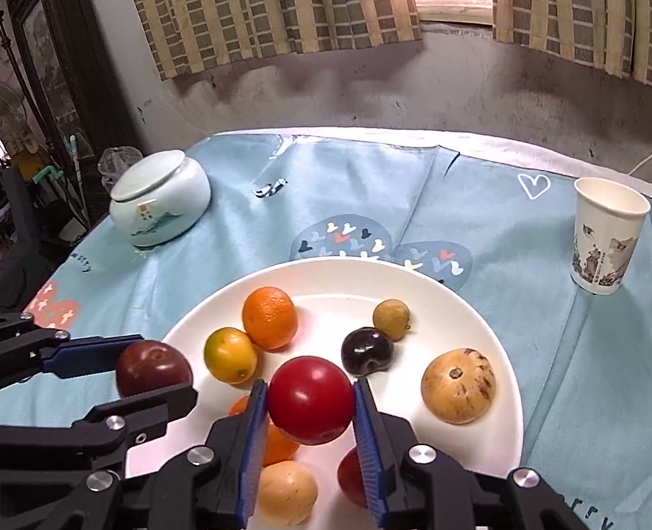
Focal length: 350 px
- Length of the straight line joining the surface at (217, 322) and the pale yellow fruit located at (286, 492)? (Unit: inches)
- approx. 6.0 inches
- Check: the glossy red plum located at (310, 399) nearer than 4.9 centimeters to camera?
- no
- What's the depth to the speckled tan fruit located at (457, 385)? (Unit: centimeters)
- approx. 17.5 centimeters
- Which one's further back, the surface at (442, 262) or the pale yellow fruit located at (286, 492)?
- the surface at (442, 262)
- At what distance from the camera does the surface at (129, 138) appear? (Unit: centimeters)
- approx. 135.3 centimeters
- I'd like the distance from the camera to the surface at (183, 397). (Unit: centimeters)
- approx. 13.3 centimeters
